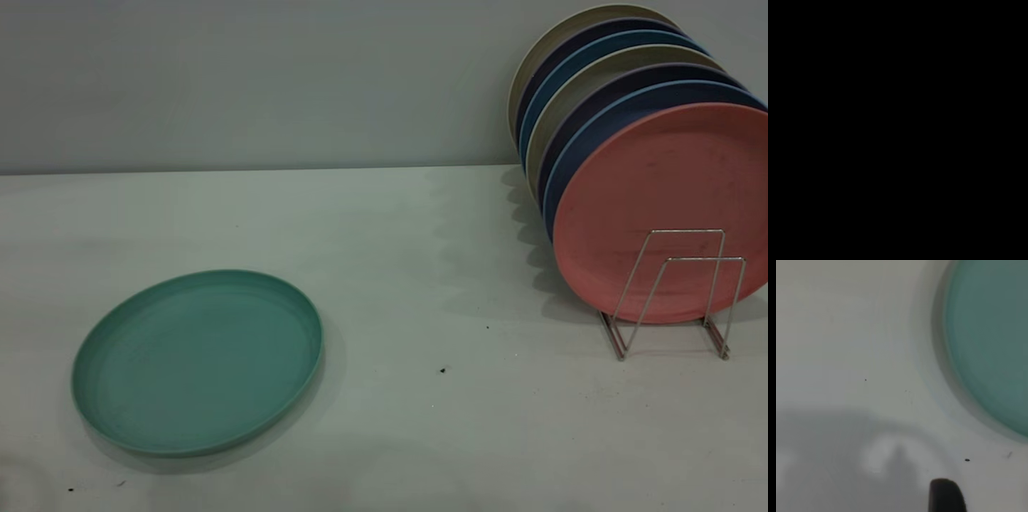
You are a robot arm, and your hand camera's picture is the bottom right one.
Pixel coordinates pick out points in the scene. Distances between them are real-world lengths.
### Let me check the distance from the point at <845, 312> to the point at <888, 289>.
about 4.1 cm

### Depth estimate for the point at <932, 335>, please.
about 38.2 cm

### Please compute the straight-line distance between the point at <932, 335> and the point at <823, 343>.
about 9.2 cm

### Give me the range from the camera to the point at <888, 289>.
about 38.2 cm

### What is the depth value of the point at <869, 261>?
about 38.3 cm

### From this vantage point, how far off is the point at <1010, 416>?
about 37.9 cm

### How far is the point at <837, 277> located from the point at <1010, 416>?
about 18.6 cm

